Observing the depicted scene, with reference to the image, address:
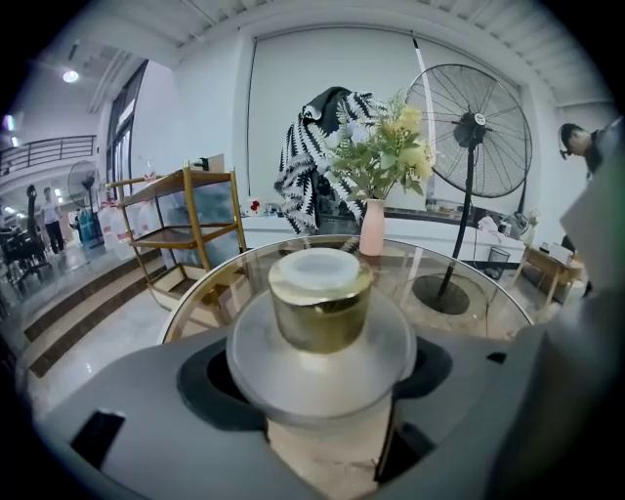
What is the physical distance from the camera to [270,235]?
4.272ft

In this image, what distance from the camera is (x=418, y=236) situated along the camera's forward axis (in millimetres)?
1069

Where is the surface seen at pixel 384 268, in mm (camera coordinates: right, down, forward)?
(144, 41, 286)

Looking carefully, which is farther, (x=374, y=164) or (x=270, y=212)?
(x=270, y=212)

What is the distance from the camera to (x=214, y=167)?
107.5 centimetres

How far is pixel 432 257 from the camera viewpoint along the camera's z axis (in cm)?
32.4

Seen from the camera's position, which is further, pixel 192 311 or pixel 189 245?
pixel 189 245

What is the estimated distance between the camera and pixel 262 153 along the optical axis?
3.988 ft

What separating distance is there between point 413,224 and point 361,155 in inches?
43.57

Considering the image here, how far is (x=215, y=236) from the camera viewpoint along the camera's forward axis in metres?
0.483

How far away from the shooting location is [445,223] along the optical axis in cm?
115.2

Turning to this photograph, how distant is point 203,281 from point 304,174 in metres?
0.596

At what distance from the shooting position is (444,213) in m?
1.112

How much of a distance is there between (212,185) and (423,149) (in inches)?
48.92

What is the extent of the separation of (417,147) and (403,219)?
1.161 m

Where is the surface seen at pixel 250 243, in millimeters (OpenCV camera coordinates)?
(-618, -46, 1360)
